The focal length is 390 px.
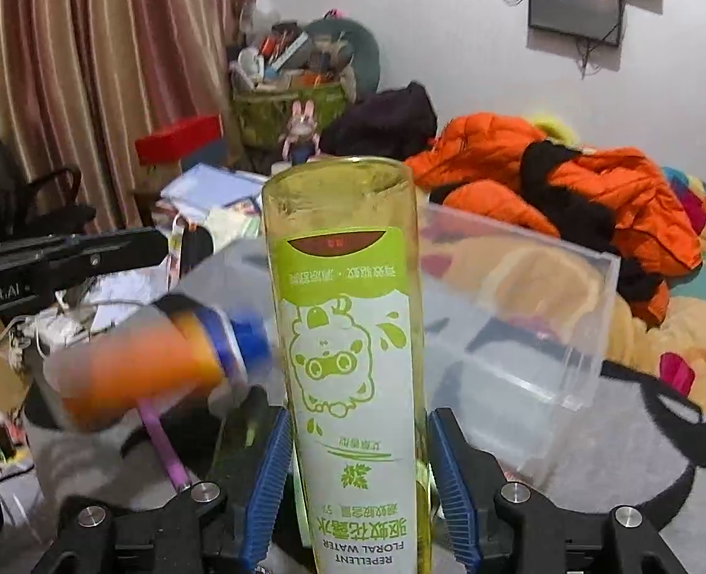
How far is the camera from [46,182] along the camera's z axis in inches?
47.13

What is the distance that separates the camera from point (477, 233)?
0.313 meters

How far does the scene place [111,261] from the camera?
156 millimetres

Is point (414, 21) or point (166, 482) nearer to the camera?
point (166, 482)

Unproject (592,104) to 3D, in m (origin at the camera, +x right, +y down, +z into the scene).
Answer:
(1.028, -0.818, 1.326)

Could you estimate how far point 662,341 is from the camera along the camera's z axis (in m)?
0.482

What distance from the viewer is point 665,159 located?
1.224 metres

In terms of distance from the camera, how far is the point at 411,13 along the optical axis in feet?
5.084

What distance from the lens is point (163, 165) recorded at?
107.1cm

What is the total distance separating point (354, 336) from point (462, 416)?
5.47 inches

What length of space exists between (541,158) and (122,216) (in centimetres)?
177.6

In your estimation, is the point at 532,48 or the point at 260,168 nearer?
the point at 532,48

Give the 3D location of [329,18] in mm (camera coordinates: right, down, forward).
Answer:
(-123, -1429, 1711)

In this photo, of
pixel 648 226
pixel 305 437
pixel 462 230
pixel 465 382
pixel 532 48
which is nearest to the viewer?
pixel 305 437

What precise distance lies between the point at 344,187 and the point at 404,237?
2.1 centimetres

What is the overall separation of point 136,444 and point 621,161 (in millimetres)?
941

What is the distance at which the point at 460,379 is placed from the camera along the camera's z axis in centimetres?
19.1

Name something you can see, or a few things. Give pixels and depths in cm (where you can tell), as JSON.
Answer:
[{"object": "purple stick", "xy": [164, 446], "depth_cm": 21.9}, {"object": "yellow-green floral-water bottle", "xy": [349, 383]}, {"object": "blue cap", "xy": [252, 341]}]
